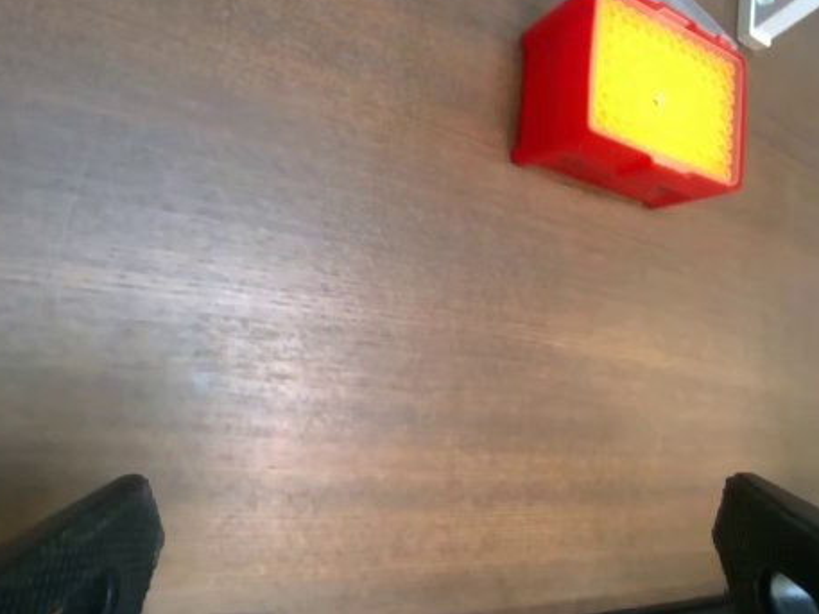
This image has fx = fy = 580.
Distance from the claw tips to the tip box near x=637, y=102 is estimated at 0.266 m.
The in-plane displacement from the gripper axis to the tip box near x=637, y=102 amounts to 0.094 m right and 0.031 m up.
